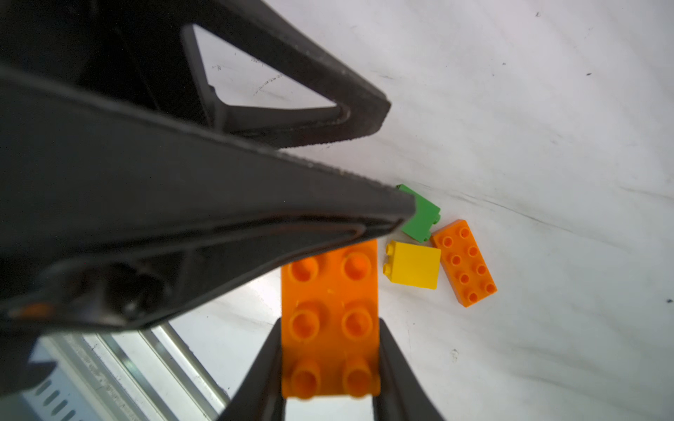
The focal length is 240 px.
Operator: distance camera the surface at (509, 181)
Robot: 21.3 cm
Operator: What's the depth of the surface at (267, 332) in this frame?
Robot: 20.8 cm
Operator: Estimate the camera's range to the surface at (519, 196).
Robot: 21.3 cm
Operator: what depth is the surface at (532, 66) at
Robot: 21.5 cm
Operator: I want to know how far the surface at (414, 114) is from the camera.
Robot: 21.2 cm
